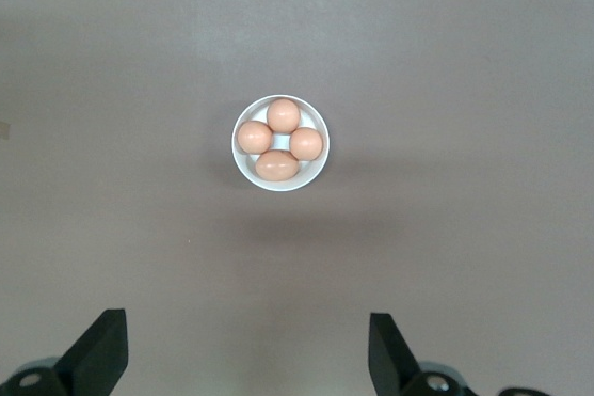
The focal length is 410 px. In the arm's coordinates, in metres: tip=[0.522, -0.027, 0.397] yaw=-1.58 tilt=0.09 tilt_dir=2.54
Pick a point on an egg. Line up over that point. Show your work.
Egg: pixel (277, 165)
Spot straight below the gripper: (281, 164)
Error right in the image: about -0.004 m
Error up in the image: about -0.001 m
Image right, in the arm's axes = (cos(yaw), sin(yaw)) = (cos(-1.58), sin(-1.58)) = (-0.009, -1.000)
Image up, in the arm's axes = (-sin(yaw), cos(yaw)) = (1.000, -0.009)
Move = error right * image right + error up * image up = -0.004 * (-0.009, -1.000) + (-0.001) * (1.000, -0.009) = (-0.001, 0.004) m
Target = tip + move = (0.522, -0.027) + (-0.001, 0.004) = (0.521, -0.023) m
Length of the move = sqrt((-0.001)^2 + 0.004^2) = 0.004 m
Lined up before moving (within 0.02 m)? 0.004 < 0.02, so yes
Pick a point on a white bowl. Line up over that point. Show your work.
White bowl: pixel (256, 112)
Spot straight below the gripper: (281, 164)
Error right in the image: about -0.032 m
Error up in the image: about 0.064 m
Image right, in the arm's axes = (cos(yaw), sin(yaw)) = (cos(-1.58), sin(-1.58)) = (-0.009, -1.000)
Image up, in the arm's axes = (-sin(yaw), cos(yaw)) = (1.000, -0.009)
Move = error right * image right + error up * image up = -0.032 * (-0.009, -1.000) + 0.064 * (1.000, -0.009) = (0.064, 0.031) m
Target = tip + move = (0.522, -0.027) + (0.064, 0.031) = (0.586, 0.004) m
Length of the move = sqrt(0.064^2 + 0.031^2) = 0.071 m
Lined up before moving (within 0.02 m)? 0.071 >= 0.02, so no
